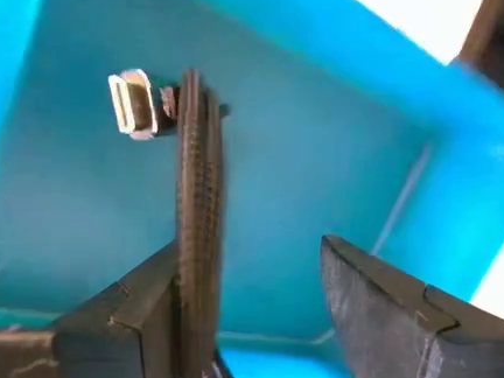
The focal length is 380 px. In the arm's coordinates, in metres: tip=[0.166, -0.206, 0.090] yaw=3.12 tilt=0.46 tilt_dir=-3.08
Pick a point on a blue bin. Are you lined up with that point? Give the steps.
Blue bin: pixel (9, 209)
Where the gripper would land: (158, 175)
Error right in the image ≈ -0.069 m
Error up in the image ≈ -0.007 m
Image right, in the arm's axes = (cos(yaw), sin(yaw)) = (cos(3.12), sin(3.12)) = (-1.000, 0.022)
Image up, in the arm's axes = (-sin(yaw), cos(yaw)) = (-0.022, -1.000)
Move = error right × image right + error up × image up = -0.069 × (-1.000, 0.022) + (-0.007) × (-0.022, -1.000) = (0.069, 0.005) m
Target = tip + move = (0.166, -0.206) + (0.069, 0.005) = (0.235, -0.201) m
Length of the move = √(0.069² + 0.005²) = 0.069 m
Lined up (within 0.02 m)? 0.069 ≥ 0.02, so no
